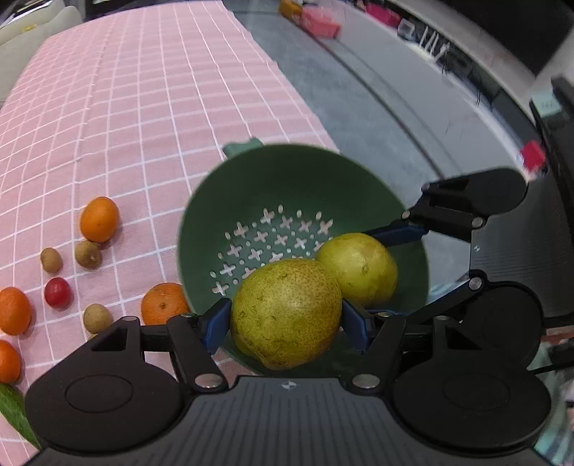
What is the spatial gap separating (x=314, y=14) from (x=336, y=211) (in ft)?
6.362

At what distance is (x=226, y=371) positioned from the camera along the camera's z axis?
0.658 feet

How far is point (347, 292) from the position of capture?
16.5 cm

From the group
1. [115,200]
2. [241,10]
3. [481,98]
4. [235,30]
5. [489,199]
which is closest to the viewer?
[489,199]

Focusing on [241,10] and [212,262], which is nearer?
[212,262]

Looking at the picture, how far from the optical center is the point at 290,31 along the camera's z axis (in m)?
1.462

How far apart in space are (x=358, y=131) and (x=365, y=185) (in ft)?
3.109

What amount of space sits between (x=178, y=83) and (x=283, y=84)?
0.564ft

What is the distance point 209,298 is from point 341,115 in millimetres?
1101

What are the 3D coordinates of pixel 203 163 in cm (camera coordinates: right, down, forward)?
(-9.6, -8.5, 28.5)

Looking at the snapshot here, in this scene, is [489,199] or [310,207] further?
[310,207]

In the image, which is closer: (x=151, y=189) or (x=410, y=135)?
(x=151, y=189)

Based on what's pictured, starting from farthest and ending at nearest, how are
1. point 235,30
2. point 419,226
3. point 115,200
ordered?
point 235,30 → point 115,200 → point 419,226

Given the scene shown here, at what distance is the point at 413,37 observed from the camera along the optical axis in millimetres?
1194

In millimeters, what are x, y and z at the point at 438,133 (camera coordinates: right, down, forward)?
(803, -568, 1207)

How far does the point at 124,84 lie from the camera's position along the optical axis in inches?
12.47

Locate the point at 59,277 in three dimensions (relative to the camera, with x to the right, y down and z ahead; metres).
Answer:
(-0.207, 0.035, 0.174)

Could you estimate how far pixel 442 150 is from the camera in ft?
3.936

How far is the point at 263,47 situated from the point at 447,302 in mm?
1616

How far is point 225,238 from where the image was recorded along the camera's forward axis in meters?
0.234

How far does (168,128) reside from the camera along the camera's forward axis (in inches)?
11.66

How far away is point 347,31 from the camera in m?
1.438

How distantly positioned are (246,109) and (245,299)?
0.303m
